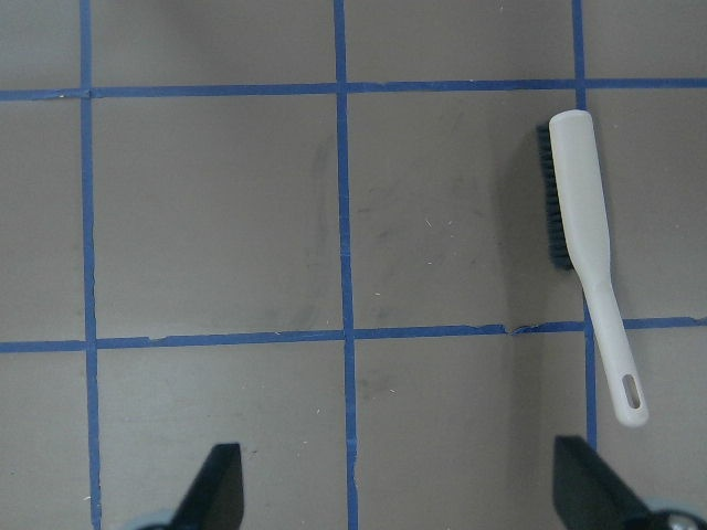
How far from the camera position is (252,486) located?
0.492 meters

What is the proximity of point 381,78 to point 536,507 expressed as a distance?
1.462ft

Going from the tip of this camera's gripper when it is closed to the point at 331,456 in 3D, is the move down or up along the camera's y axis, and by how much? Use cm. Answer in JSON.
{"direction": "down", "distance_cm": 12.6}

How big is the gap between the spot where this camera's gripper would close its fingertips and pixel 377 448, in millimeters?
357

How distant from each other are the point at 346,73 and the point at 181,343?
0.303 metres

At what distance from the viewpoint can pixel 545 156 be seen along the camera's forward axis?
50.0cm

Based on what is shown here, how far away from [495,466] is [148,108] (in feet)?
1.575

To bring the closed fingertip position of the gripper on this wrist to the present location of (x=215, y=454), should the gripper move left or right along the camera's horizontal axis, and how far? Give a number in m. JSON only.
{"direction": "left", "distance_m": 0.049}

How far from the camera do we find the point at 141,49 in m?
0.484

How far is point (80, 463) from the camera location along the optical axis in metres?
0.484

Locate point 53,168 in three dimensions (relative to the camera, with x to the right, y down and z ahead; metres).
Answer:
(-0.284, -0.093, 0.481)

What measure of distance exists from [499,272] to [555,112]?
0.544 feet

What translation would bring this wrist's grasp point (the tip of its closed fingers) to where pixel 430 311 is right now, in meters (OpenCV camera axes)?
(0.061, -0.014, 0.337)

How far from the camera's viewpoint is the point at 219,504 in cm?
12.2

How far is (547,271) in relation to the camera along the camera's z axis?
1.648ft

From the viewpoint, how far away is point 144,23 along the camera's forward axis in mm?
484

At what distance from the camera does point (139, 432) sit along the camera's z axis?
48.7 cm

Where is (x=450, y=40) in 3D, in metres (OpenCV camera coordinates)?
(0.092, -0.220, 0.496)

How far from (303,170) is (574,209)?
0.820 feet

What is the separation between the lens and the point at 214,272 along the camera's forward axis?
489 millimetres

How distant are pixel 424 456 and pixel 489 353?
0.118 m

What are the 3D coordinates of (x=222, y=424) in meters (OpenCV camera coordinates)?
(-0.127, 0.151, 0.490)
